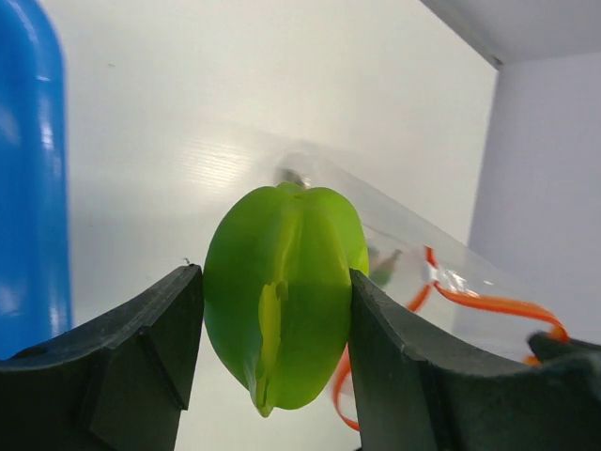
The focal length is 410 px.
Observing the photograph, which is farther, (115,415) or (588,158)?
(588,158)

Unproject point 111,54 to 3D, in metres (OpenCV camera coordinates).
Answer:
(-0.146, -0.132, 0.308)

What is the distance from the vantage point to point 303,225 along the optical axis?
12.4 cm

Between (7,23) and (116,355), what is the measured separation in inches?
6.61

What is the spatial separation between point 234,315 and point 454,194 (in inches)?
28.27

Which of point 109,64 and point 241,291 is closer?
point 241,291

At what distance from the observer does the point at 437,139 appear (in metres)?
0.688

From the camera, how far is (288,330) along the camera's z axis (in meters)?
0.119

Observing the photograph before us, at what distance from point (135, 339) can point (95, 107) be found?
0.915ft

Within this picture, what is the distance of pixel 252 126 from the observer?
0.414 m

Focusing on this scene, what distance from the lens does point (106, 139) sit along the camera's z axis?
315 millimetres

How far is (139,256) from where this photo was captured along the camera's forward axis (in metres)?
0.347

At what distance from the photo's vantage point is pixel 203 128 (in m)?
0.374

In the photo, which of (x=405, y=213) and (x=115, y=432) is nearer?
(x=115, y=432)

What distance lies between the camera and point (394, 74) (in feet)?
1.890

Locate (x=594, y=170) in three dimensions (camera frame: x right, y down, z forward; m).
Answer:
(0.528, -0.099, 0.743)

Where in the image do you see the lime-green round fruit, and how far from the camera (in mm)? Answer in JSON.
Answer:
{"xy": [285, 296], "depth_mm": 117}

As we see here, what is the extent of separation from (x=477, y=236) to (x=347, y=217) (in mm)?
809
